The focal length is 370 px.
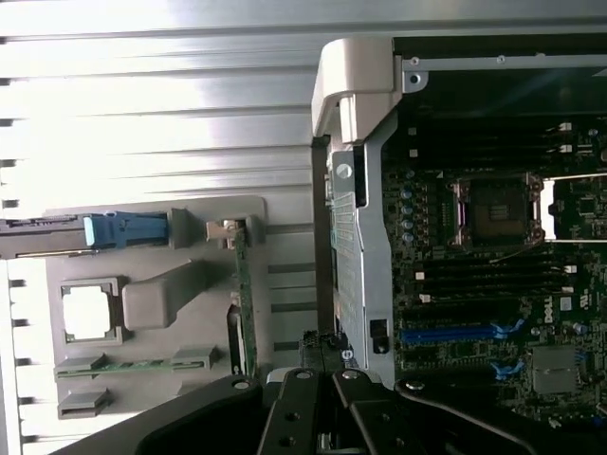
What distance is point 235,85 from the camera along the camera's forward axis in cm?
37.1

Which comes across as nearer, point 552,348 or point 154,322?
point 154,322

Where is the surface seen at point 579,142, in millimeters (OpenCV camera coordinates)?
(273, -88, 364)

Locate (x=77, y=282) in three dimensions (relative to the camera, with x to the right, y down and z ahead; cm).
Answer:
(-21.7, 4.8, 35.6)

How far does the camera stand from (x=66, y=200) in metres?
0.371

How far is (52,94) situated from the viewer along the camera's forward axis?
1.208 feet

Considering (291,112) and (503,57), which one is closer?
(503,57)

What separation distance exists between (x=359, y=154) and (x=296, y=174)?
15.7 cm

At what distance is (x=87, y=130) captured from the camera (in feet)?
1.213

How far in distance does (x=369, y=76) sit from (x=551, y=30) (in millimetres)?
298

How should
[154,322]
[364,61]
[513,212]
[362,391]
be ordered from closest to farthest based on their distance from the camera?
[362,391] → [364,61] → [154,322] → [513,212]

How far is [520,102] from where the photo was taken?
319mm

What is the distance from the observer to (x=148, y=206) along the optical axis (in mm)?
369

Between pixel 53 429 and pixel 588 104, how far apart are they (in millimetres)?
602

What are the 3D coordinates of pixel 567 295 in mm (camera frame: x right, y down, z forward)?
(264, 63, 368)

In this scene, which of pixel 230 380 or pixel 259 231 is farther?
pixel 259 231

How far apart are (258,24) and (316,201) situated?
0.187 metres

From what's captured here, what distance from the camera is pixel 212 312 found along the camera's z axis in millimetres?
373

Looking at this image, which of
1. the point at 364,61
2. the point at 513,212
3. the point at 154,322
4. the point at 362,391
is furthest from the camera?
the point at 513,212

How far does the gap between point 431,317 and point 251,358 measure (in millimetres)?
176

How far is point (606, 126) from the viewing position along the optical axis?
0.364 meters

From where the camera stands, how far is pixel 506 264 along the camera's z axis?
0.363 m

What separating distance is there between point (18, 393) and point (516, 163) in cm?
54.8
